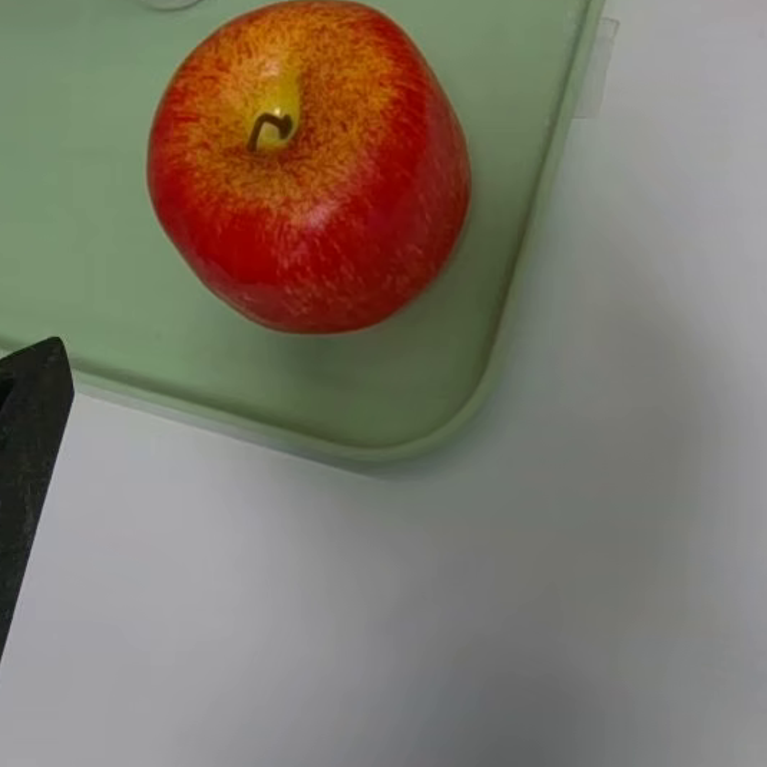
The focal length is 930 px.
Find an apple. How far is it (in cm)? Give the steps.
Pixel: (306, 132)
Edge pixels: (218, 30), (402, 306)
Size in pixels = √((402 - 218)² + (306 - 30)²) = 332 px
Real size ≈ 7.9 cm
Depth = focal length × real size / size in pixels = 930 × 7.9 / 332 = 22.1 cm
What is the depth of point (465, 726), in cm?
24.0
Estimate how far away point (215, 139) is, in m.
0.214
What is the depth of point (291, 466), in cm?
26.9
